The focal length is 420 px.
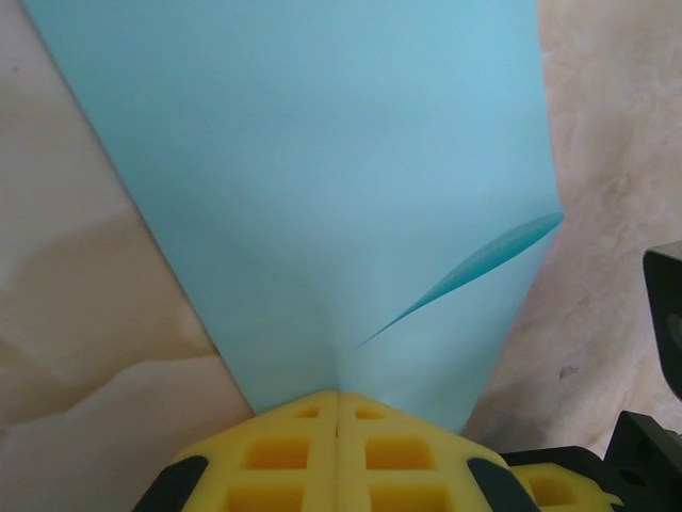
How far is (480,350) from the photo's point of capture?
0.392 feet

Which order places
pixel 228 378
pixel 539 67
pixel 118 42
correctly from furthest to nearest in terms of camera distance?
pixel 539 67, pixel 228 378, pixel 118 42

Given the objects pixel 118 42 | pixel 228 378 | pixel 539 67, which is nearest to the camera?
pixel 118 42

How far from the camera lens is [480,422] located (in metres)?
0.132

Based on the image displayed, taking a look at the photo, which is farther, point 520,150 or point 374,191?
point 520,150

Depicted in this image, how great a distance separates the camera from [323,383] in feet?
0.292

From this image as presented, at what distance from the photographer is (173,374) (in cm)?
7.0

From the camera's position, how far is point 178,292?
2.64 inches

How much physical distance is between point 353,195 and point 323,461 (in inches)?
1.81

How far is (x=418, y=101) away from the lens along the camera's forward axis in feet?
0.270

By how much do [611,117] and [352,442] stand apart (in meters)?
0.123

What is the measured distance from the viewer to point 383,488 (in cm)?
5.8

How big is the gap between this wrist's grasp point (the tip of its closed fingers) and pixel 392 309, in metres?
0.026

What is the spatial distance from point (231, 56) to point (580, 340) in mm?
157

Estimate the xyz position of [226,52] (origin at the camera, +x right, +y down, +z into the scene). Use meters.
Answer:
(-0.016, -0.030, 0.060)

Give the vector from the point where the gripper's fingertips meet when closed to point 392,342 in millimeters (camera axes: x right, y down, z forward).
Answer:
(13, -15, 4)

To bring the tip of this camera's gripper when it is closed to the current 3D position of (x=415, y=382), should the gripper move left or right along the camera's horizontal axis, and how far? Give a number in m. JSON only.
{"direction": "right", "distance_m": 0.020}

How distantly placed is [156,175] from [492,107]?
74 millimetres

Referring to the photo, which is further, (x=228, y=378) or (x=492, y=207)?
(x=492, y=207)

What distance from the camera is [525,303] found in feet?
0.419

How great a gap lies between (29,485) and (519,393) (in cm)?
13.5

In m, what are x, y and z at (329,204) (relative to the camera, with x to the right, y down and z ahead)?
(-0.001, -0.010, 0.077)

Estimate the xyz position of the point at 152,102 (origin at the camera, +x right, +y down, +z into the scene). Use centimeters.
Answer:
(-2.5, -2.2, 5.7)

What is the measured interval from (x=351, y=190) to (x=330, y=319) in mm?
26

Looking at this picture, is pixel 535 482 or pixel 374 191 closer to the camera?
pixel 374 191

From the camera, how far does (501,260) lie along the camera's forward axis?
113 mm

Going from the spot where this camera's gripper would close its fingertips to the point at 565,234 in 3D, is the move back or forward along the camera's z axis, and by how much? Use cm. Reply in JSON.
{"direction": "forward", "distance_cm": 3.6}
